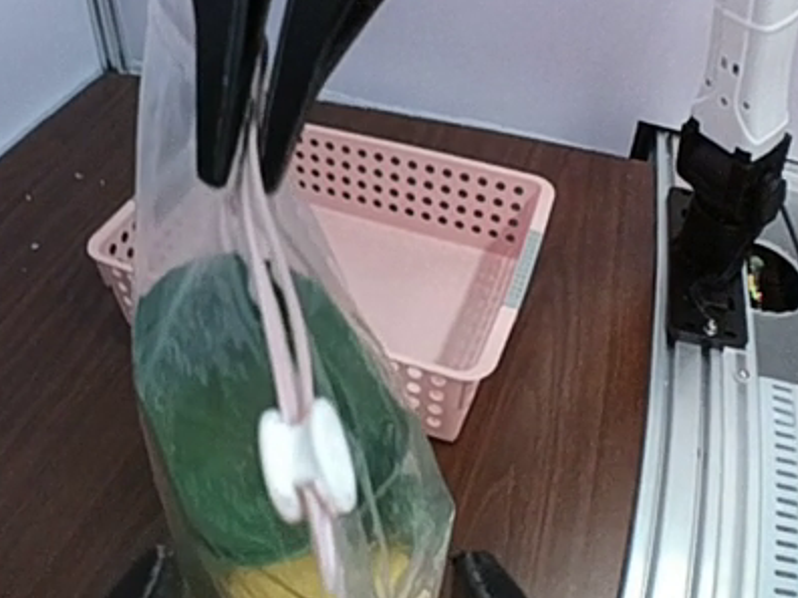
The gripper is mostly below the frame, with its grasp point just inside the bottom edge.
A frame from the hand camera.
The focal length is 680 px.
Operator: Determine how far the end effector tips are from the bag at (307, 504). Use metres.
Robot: Approximately 0.031 metres
